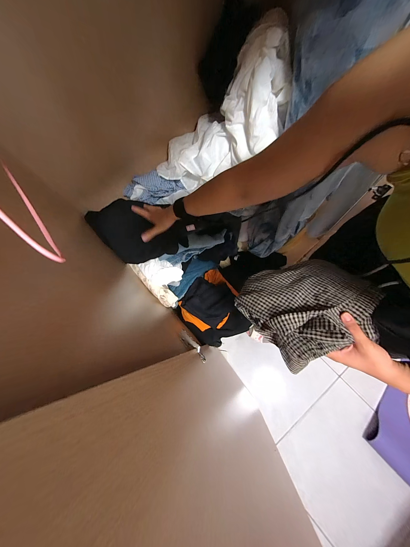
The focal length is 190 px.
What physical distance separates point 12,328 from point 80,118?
63.0cm

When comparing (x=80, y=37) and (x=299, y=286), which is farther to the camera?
(x=80, y=37)

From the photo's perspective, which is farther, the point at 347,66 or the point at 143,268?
the point at 143,268

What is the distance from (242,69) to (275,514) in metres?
1.324

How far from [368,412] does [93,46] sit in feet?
5.801

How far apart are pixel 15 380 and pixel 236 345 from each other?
1.028 meters

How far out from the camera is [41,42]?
43.3cm

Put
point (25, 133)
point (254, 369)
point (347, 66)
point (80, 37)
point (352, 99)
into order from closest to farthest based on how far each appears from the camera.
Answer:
point (352, 99) → point (347, 66) → point (80, 37) → point (25, 133) → point (254, 369)

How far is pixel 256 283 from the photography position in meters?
0.418

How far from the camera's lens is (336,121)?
19.9cm

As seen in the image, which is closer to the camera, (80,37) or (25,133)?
(80,37)

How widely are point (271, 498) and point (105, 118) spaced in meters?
1.406

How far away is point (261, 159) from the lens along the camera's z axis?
1.056ft

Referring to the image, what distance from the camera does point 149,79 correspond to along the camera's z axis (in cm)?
53.8

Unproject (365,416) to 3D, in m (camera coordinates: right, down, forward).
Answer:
(0.837, 0.745, 1.004)

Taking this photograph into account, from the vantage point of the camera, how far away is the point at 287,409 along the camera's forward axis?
1.072 metres

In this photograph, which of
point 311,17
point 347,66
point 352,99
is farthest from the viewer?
point 311,17

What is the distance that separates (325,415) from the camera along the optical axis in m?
1.078

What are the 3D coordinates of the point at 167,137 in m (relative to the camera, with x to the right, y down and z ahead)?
(-0.138, -0.496, 0.701)

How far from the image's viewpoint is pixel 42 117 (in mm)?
572

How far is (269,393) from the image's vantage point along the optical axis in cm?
110.0

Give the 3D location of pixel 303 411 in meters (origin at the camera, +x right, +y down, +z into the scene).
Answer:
(0.551, 0.770, 1.073)

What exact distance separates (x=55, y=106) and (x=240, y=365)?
135.7 centimetres
